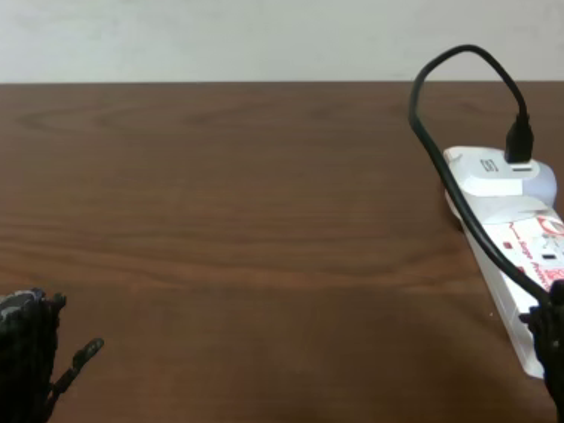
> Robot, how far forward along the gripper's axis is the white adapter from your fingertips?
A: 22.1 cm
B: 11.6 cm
A
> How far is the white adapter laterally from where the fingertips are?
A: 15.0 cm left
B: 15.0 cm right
B
